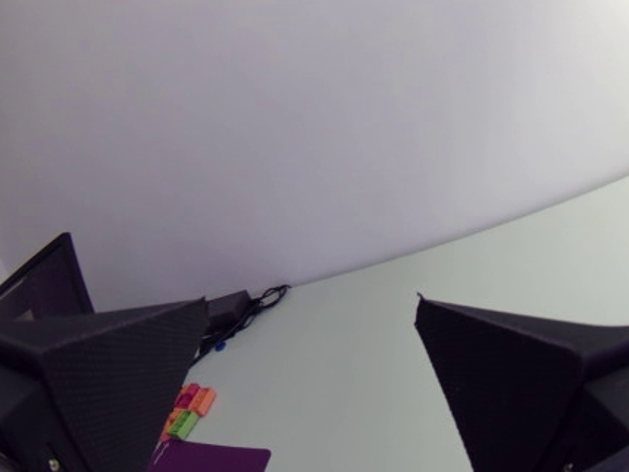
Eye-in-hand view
Input: Can you tell how far the surface at (172, 293) is from the camera? [millimeters] Number only.
Output: 1047
Input: Work out which of the surface at (193, 449) and the surface at (252, 118) is closer to the camera.
Output: surface at (193, 449)
Input: I'd like the distance from the camera to the surface at (260, 468). [millimeters] Number only.
Output: 391
Input: Estimate, in the real 3D scene, the distance from the surface at (252, 118) to the surface at (193, 449). [millimeters] Number only.
Output: 721
Input: Give the depth of the surface at (307, 406) relative to the camera. [millimeters] Number only.
Output: 486
Input: From where the camera sits, does the surface at (93, 296) lie nearer than the surface at (215, 124)?
Output: No.
Input: distance from the surface at (307, 406) to the surface at (215, 124)? [millimeters] Number only.
Output: 675
